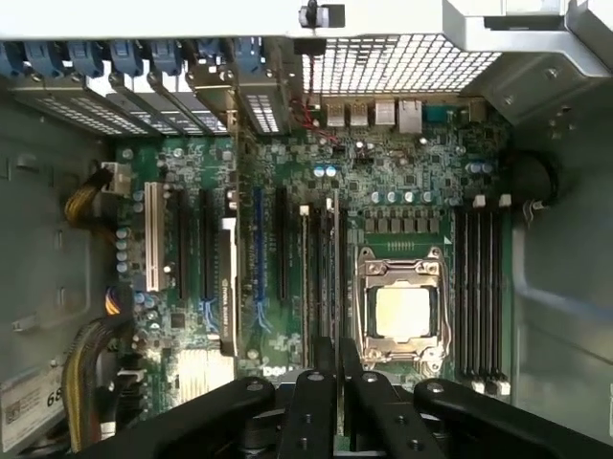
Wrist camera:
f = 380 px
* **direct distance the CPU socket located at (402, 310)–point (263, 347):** 11.7cm
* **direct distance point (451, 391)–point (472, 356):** 23.5cm
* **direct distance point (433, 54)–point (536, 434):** 18.9cm
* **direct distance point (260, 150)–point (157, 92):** 11.0cm
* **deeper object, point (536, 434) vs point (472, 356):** point (472, 356)
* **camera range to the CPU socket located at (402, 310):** 30.1cm
